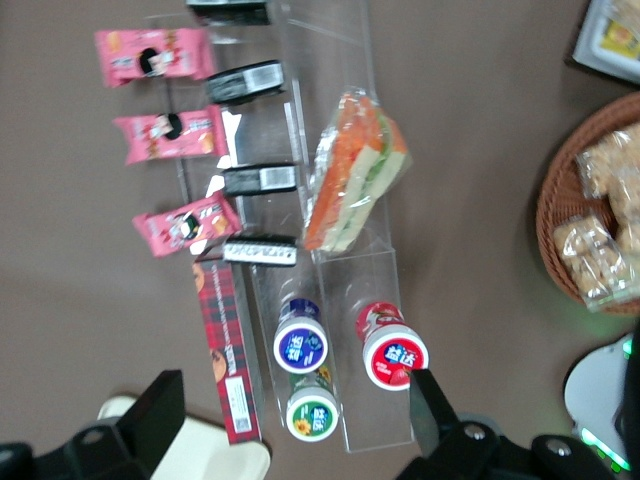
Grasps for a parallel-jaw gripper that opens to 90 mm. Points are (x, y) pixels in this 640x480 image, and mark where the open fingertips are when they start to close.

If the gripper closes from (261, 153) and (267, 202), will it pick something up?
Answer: Yes

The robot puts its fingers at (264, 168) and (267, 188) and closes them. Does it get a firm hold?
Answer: No

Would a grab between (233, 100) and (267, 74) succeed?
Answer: No

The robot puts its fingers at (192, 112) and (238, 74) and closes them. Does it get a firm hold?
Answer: No

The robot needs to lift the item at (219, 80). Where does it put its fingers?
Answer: [[244, 61], [257, 111]]

